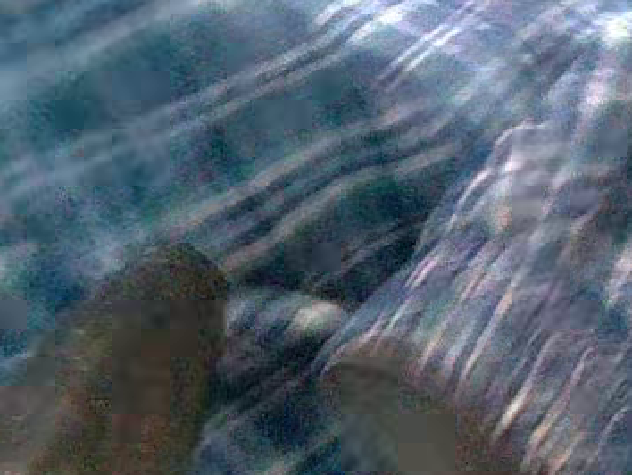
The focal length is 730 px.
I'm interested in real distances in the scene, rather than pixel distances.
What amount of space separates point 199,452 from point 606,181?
68 mm

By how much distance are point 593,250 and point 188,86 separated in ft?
0.21

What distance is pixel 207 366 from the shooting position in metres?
0.09

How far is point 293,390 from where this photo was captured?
9.9 cm

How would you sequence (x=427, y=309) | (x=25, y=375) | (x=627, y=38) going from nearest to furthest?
1. (x=25, y=375)
2. (x=427, y=309)
3. (x=627, y=38)

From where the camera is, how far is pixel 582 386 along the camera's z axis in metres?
0.09

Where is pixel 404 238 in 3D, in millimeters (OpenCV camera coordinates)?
(13, 0, 108)

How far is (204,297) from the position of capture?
9.2 cm

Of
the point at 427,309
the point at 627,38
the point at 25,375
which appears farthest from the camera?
the point at 627,38

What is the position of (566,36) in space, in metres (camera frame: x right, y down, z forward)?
(0.042, -0.034, 0.118)

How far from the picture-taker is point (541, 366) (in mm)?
91

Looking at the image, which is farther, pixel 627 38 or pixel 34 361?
pixel 627 38

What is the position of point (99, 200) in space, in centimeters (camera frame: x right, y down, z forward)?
(-3.0, -0.5, 10.5)

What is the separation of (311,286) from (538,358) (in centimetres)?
3.4

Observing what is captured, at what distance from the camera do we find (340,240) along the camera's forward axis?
0.351 ft

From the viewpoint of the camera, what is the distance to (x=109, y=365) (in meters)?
0.07

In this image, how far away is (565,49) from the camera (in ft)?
0.38

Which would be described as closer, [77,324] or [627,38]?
[77,324]

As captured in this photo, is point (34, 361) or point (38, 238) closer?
point (34, 361)

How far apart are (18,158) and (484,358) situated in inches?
2.67

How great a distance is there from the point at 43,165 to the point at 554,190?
0.230 feet

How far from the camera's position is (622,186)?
102 mm

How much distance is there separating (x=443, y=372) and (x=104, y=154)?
0.06 metres
